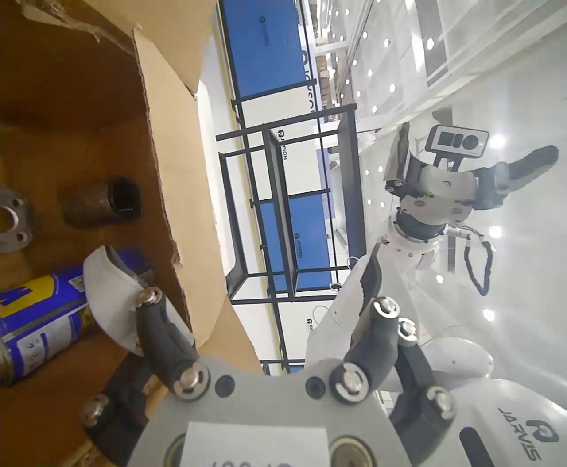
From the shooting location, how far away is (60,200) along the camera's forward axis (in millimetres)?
199

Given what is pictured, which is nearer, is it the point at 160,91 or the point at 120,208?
the point at 160,91

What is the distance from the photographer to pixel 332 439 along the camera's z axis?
1.76 inches

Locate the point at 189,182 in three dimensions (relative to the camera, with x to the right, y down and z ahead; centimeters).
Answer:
(-5.9, -3.9, 15.3)

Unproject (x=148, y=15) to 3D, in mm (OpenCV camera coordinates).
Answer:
(-74, -134, 116)

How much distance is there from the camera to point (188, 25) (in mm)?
131

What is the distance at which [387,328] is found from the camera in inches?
2.93

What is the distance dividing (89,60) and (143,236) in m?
0.158

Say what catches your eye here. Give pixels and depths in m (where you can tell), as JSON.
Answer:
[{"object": "can", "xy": [36, 318]}, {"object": "dark pipe fitting", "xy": [102, 204], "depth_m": 0.191}]

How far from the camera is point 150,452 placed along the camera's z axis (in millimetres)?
44

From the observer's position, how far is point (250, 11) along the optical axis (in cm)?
234.2

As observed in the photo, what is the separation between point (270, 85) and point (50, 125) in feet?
9.868

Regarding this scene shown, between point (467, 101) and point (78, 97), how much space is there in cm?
554.6

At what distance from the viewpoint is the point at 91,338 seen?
0.191m

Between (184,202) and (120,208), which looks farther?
(120,208)

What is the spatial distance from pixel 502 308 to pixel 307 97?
4496 millimetres

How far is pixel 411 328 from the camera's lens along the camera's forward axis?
0.080 meters

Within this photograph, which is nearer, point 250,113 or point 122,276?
point 122,276
